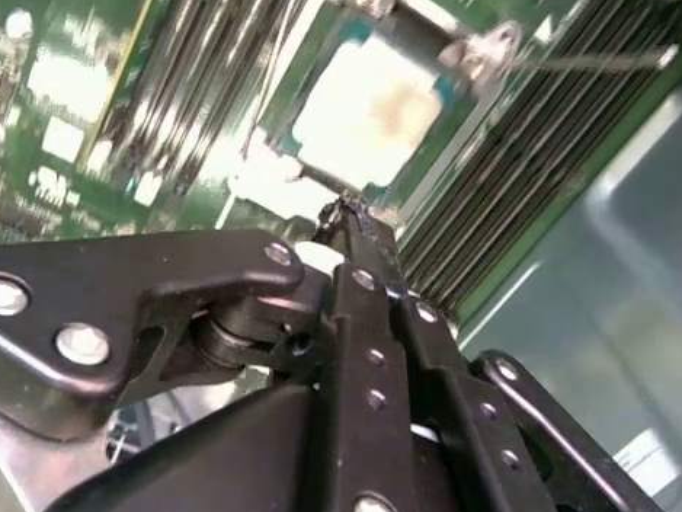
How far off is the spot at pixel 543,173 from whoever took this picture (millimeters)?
229

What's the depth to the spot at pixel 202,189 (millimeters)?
230

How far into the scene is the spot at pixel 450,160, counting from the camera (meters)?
0.227

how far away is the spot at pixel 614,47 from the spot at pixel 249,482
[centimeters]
20.3

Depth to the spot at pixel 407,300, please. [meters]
0.135

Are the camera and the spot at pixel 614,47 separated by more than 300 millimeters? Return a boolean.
False

